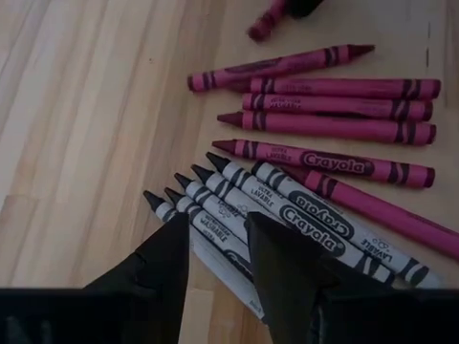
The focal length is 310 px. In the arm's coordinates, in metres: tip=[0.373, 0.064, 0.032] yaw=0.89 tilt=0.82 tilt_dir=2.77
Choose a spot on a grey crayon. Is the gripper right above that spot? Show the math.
Grey crayon: pixel (218, 208)
Spot straight below the gripper: (238, 242)
Error right in the image ≈ -0.008 m
Error up in the image ≈ 0.015 m
Image right, in the arm's axes = (cos(yaw), sin(yaw)) = (cos(0.89), sin(0.89)) = (0.629, 0.777)
Image up, in the arm's axes = (-sin(yaw), cos(yaw)) = (-0.777, 0.629)
Move = error right * image right + error up * image up = -0.008 * (0.629, 0.777) + 0.015 * (-0.777, 0.629) = (-0.017, 0.003) m
Goal = tip + move = (0.373, 0.064) + (-0.017, 0.003) = (0.356, 0.067) m
Length of the move = sqrt((-0.017)^2 + 0.003^2) = 0.017 m
Lined up (within 0.02 m)? 0.017 < 0.02, so yes
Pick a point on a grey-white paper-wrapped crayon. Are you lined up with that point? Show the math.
Grey-white paper-wrapped crayon: pixel (277, 204)
Spot straight below the gripper: (238, 242)
Error right in the image ≈ 0.017 m
Error up in the image ≈ 0.015 m
Image right, in the arm's axes = (cos(yaw), sin(yaw)) = (cos(0.89), sin(0.89)) = (0.629, 0.777)
Image up, in the arm's axes = (-sin(yaw), cos(yaw)) = (-0.777, 0.629)
Move = error right * image right + error up * image up = 0.017 * (0.629, 0.777) + 0.015 * (-0.777, 0.629) = (-0.001, 0.023) m
Goal = tip + move = (0.373, 0.064) + (-0.001, 0.023) = (0.372, 0.087) m
Length of the move = sqrt((-0.001)^2 + 0.023^2) = 0.023 m
Lined up (within 0.02 m)? 0.023 >= 0.02, so no
